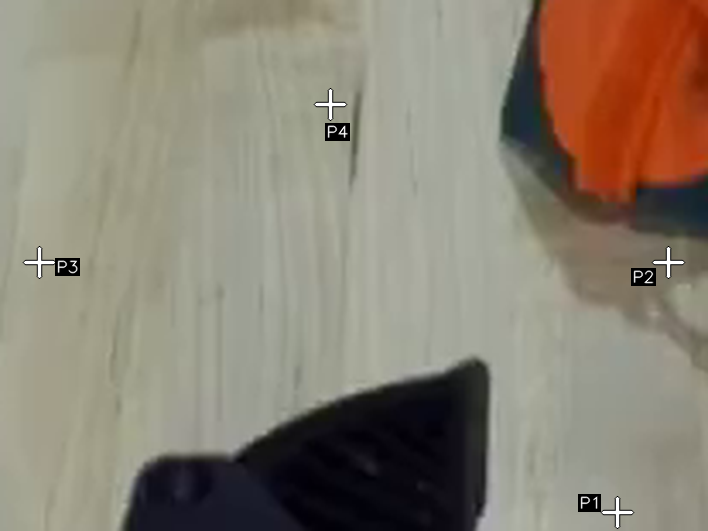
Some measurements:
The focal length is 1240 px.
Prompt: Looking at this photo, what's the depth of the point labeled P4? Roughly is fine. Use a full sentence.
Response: From the viewpoint of this photo, the point labeled P4 is 36 centimeters away.

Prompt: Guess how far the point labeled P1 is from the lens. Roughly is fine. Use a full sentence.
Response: Measured from the camera, the point labeled P1 is 30 centimeters away.

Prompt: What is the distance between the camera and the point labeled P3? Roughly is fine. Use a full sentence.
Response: The point labeled P3 lies at roughly 35 centimeters from the camera.

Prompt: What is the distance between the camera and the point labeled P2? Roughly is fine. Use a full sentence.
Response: The camera depth at the point labeled P2 is 33 centimeters.

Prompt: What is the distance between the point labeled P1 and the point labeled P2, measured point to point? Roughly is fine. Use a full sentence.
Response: The point labeled P1 and the point labeled P2 sit about 7 centimeters from each other.

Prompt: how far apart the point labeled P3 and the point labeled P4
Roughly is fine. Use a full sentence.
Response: The actual distance between the point labeled P3 and the point labeled P4 is close to 9 centimeters.

